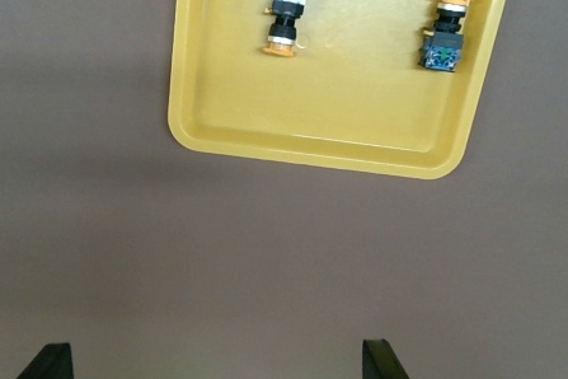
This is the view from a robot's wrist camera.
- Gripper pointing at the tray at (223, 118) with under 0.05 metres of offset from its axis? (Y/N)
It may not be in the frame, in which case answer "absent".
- N
